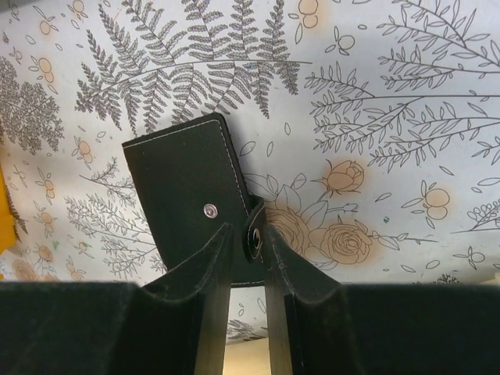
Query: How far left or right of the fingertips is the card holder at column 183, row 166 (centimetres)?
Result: 3.7 centimetres left.
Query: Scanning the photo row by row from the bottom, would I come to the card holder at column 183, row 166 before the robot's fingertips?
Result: No.
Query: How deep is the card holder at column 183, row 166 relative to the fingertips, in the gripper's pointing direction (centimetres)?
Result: 4.2 centimetres.
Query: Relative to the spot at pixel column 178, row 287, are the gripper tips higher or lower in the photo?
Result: Higher.
